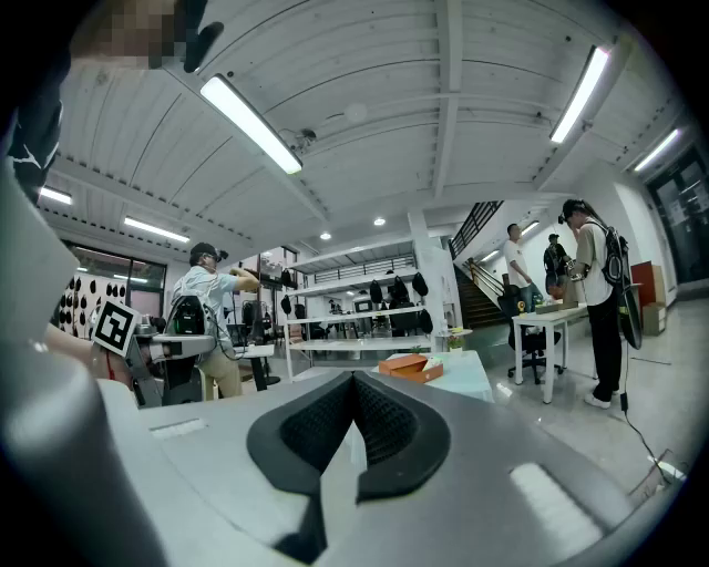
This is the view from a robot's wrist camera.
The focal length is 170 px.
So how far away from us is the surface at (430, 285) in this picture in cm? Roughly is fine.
207 cm
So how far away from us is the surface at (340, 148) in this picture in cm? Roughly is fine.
163 cm
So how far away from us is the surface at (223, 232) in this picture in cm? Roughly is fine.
276 cm
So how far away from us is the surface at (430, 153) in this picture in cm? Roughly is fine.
172 cm
